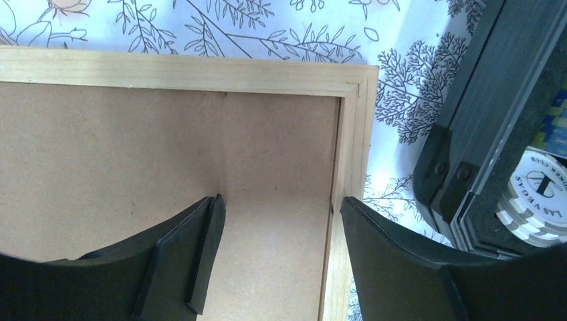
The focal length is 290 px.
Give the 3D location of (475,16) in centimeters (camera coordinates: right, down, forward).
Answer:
(9.6, -7.4, 14.3)

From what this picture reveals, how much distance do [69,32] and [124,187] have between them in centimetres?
7.7

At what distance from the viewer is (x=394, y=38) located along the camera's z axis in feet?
0.47

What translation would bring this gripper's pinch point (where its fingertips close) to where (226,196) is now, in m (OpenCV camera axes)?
(-0.029, -0.001, 0.003)

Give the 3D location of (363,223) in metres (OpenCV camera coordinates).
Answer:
(0.030, 0.023, 0.112)

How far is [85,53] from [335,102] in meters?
0.12

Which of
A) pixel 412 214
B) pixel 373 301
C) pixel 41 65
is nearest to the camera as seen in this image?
pixel 373 301

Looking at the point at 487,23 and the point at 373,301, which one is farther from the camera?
the point at 487,23

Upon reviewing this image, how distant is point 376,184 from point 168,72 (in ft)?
0.40

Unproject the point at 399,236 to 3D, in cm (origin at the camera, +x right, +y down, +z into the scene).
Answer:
(3.6, 2.3, 8.9)

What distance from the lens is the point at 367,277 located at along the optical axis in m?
0.11

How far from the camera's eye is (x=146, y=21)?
0.13 m

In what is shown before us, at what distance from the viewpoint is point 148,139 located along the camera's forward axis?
0.463 ft

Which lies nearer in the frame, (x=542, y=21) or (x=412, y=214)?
(x=542, y=21)

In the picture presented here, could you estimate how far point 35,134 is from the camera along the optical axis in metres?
0.14

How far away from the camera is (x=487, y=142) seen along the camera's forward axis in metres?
0.11

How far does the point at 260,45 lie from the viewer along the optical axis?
0.14 metres

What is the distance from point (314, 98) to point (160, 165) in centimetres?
8.4

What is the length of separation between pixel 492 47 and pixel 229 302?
0.19 meters

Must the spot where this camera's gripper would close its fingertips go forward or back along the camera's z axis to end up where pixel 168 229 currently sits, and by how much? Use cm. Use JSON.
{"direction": "back", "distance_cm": 5.3}

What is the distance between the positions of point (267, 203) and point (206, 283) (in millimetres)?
50

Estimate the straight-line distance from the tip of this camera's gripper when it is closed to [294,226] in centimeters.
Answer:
2.1

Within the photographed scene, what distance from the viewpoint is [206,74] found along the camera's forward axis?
13.0 centimetres

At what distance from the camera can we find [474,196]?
11.4 centimetres

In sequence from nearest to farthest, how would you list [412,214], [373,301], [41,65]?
1. [373,301]
2. [41,65]
3. [412,214]

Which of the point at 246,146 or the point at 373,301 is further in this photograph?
the point at 246,146

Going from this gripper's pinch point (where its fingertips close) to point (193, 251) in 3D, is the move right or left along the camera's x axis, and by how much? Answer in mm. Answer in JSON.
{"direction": "left", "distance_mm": 32}
